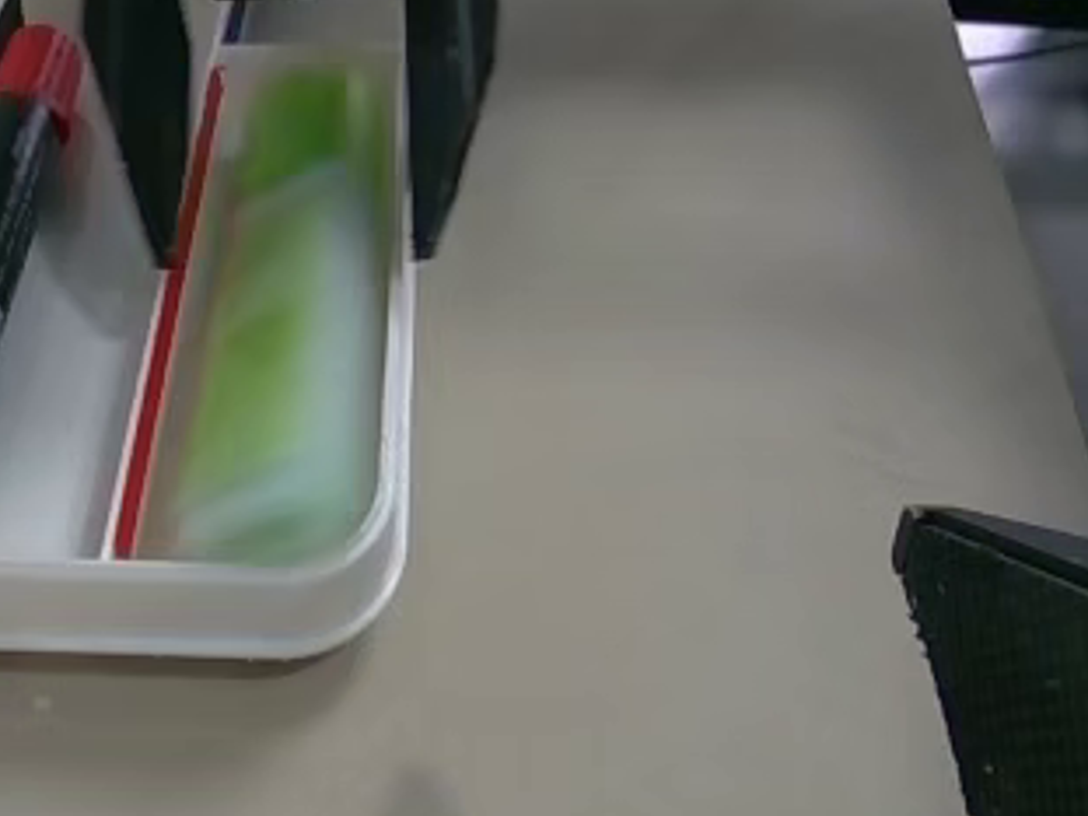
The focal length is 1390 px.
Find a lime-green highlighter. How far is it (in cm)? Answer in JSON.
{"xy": [288, 383], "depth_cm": 20.7}
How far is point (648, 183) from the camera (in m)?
0.250
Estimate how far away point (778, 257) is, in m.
0.235
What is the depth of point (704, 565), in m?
0.188
